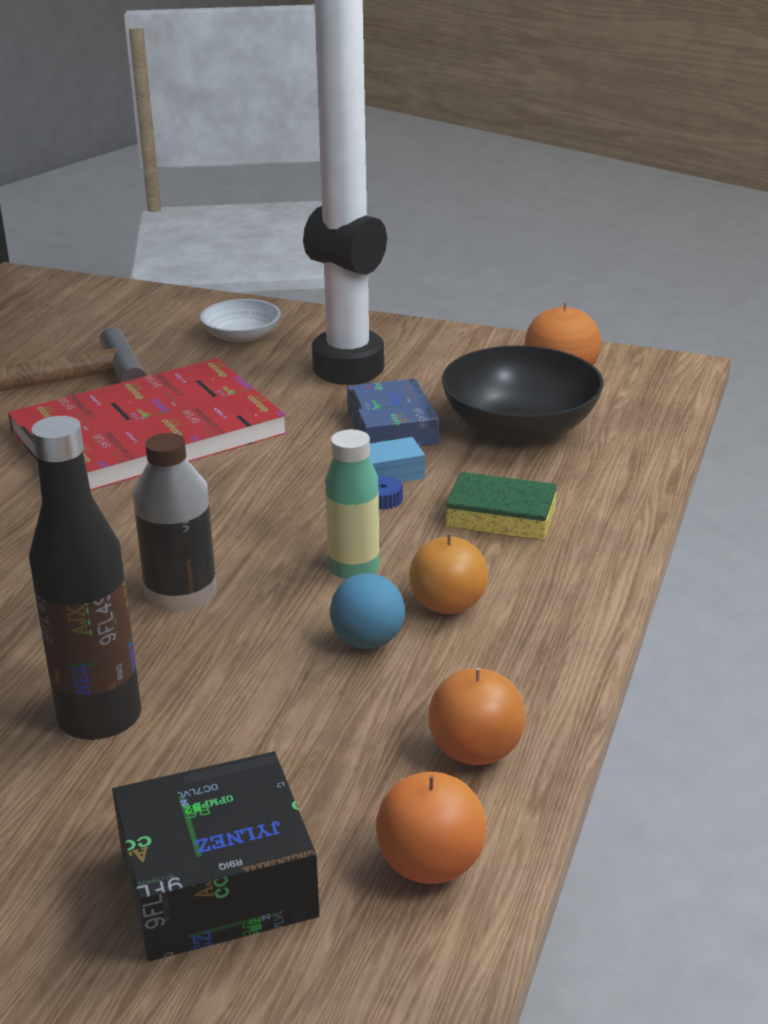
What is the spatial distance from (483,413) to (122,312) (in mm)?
533

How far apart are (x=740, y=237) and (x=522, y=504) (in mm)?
3029

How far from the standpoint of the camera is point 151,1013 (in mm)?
772

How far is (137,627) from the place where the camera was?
3.550 feet

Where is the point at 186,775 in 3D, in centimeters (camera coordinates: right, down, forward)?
(-12.2, 16.3, 85.9)

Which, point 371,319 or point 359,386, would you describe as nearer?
point 359,386

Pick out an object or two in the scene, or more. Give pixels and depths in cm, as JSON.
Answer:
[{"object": "block", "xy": [398, 459], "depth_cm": 125.6}, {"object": "ball", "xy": [367, 611], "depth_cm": 102.0}]

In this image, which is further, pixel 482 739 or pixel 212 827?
pixel 482 739

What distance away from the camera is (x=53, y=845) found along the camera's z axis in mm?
883

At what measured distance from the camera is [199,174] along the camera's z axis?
4513mm

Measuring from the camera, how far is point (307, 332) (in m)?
1.556

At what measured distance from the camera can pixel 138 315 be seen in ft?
5.255

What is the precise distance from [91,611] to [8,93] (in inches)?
150.32

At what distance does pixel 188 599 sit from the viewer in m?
1.096

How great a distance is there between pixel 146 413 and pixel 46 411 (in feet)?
0.324

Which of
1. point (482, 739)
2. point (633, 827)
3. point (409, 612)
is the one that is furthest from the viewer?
point (633, 827)

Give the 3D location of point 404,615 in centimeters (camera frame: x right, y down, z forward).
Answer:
(1.5, 7.8, 104.8)

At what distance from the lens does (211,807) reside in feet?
2.739
